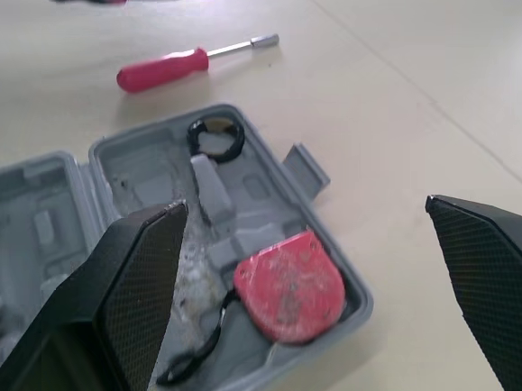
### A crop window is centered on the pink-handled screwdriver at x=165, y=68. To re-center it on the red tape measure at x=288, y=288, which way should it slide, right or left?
right

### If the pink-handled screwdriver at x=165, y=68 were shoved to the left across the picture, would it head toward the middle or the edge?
the edge

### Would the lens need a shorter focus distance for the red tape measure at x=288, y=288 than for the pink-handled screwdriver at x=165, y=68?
yes

